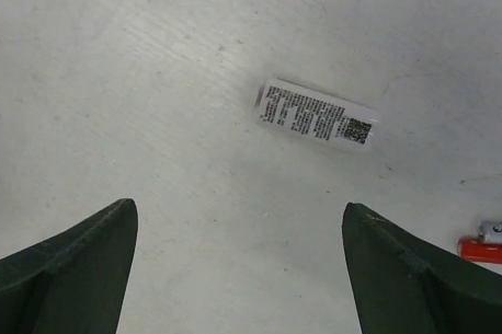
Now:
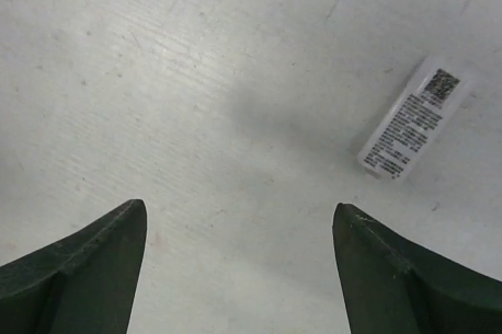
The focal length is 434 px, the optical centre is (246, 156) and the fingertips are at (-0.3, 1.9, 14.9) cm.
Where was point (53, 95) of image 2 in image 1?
[30, 125]
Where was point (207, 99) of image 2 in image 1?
[162, 141]
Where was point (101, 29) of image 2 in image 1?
[73, 75]
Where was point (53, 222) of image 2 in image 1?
[26, 232]
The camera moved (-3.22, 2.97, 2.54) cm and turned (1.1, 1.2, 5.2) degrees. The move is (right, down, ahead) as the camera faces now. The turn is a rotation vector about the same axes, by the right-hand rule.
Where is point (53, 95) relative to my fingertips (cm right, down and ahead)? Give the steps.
Same point in image 1: (30, 125)
Lens distortion: small
Without the rotation = (30, 125) rotated by (-1.1, -1.2, -5.2) degrees = (17, 153)
Parallax in y = 153 - 95 = 58 px
Pixels from centre = 153 - 156 = -3 px
Depth = (focal length * move down - pixels from centre * move ahead) / parallax = (434 * 2.97 - (-3) * 2.54) / 58 = (1288.98 - (-7.62)) / 58 = 1296.6 / 58 = 22.4 cm
Right of the camera = (x - centre x) * depth / focal length = (53 - 246) * 22.4 / 434 = -10.0 cm
Down from the camera = (y - centre y) * depth / focal length = (95 - 156) * 22.4 / 434 = -3.1 cm
From the fingertips = (right, down, depth) - fingertips = (-10.0, -3.1, 22.4) - (-0.3, 1.9, 14.9) = (-9.7, -5.0, 7.5) cm
If I closed now, would that point be between the fingertips? no
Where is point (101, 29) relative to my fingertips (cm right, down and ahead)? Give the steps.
Same point in image 1: (73, 75)
Lens distortion: small
Without the rotation = (73, 75) rotated by (-1.1, -1.2, -5.2) degrees = (57, 99)
Parallax in y = 99 - 29 = 70 px
Pixels from centre = 99 - 156 = -57 px
Depth = (focal length * move down - pixels from centre * move ahead) / parallax = (434 * 2.97 - (-57) * 2.54) / 70 = (1288.98 - (-144.78)) / 70 = 1433.76 / 70 = 20.5 cm
Right of the camera = (x - centre x) * depth / focal length = (101 - 246) * 20.5 / 434 = -6.8 cm
Down from the camera = (y - centre y) * depth / focal length = (29 - 156) * 20.5 / 434 = -6.0 cm
From the fingertips = (right, down, depth) - fingertips = (-6.8, -6.0, 20.5) - (-0.3, 1.9, 14.9) = (-6.5, -7.9, 5.6) cm
If I closed now, would that point be between the fingertips? no
